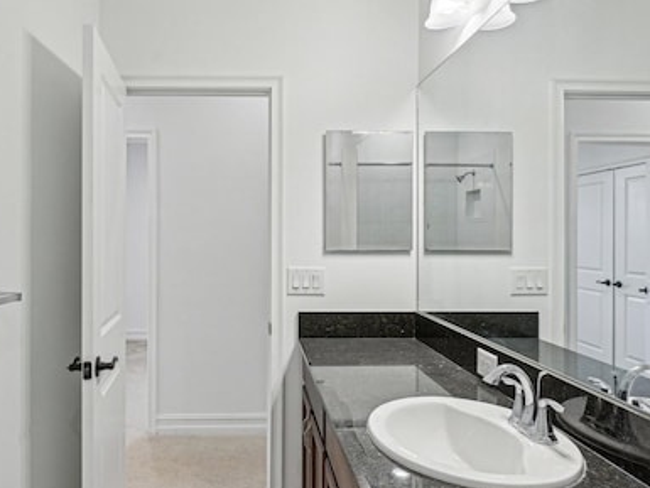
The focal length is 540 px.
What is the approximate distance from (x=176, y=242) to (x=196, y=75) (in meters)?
1.47

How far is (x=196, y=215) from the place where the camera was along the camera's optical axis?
3586 millimetres

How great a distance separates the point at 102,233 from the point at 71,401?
2.47 ft

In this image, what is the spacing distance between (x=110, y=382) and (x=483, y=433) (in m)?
1.33

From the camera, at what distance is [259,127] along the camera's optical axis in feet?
11.9

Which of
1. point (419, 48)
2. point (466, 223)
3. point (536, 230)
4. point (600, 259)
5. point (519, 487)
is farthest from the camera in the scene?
point (419, 48)

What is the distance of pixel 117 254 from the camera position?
210cm

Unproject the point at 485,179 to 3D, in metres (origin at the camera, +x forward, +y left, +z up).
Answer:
(1.96, -0.55, 0.23)

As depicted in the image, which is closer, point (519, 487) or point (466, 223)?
point (519, 487)

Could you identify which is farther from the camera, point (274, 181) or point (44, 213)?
point (274, 181)

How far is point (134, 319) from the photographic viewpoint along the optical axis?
6751 mm

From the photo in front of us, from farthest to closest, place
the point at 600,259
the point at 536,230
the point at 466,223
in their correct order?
the point at 466,223
the point at 536,230
the point at 600,259

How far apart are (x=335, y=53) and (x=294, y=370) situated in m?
1.46

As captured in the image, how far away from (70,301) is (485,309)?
5.12 feet

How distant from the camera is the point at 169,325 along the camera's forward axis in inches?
140

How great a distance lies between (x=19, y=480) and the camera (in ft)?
5.07

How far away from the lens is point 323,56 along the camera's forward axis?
2451mm

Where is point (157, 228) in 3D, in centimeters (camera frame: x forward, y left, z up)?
(355, 113, 10)

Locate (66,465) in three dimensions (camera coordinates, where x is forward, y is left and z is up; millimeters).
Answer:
(2000, 996, -850)

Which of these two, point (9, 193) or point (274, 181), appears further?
point (274, 181)

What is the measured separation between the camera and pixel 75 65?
6.70ft

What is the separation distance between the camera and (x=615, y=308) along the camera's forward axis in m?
1.33

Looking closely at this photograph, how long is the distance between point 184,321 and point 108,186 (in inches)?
70.1
